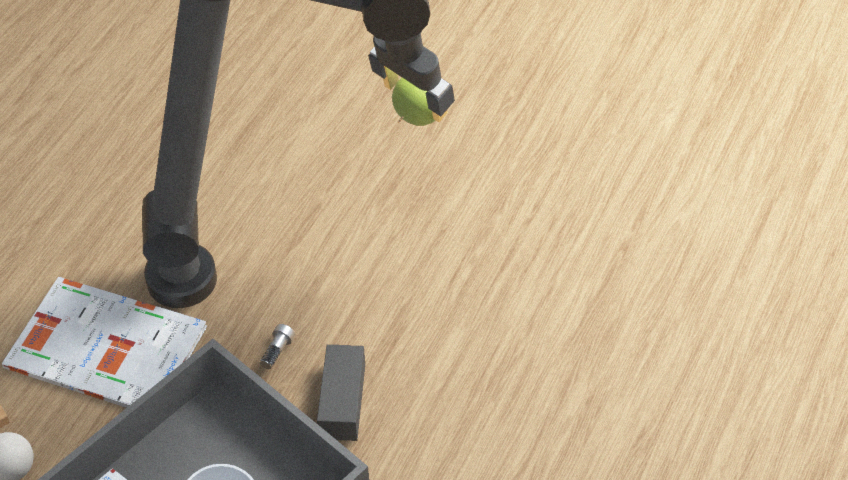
line length the box at column 342, row 391 to the book at column 102, row 343: 1.2 ft
the bolt at column 277, row 345 camera depth: 7.3 ft
straight-line distance the bolt at column 277, row 345 to point column 447, row 125: 1.7 ft
Euclidean distance point column 551, row 4 to point column 167, row 415: 3.3 ft
distance camera to the book at column 102, row 343: 7.3 ft
